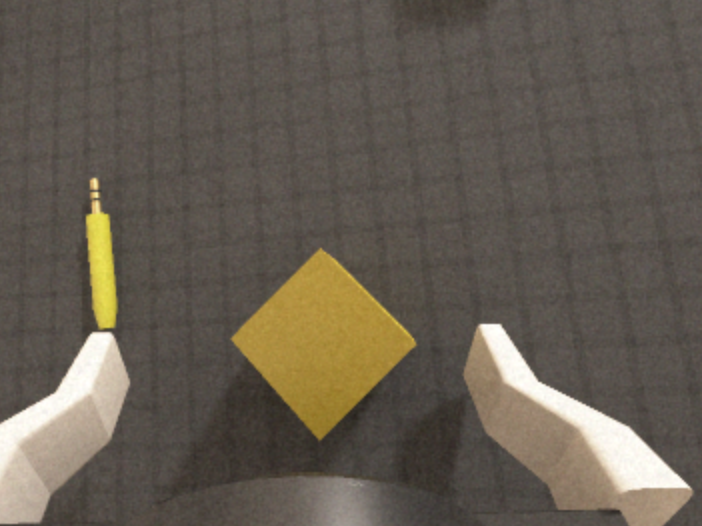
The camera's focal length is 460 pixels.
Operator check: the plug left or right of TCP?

Left, I think.

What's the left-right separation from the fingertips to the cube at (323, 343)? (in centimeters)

0.7cm to the right, roughly.

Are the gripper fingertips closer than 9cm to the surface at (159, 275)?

Yes.

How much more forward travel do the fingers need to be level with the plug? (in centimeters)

Approximately 4.1cm.

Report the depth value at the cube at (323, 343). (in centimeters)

I'd estimate 11.4cm.

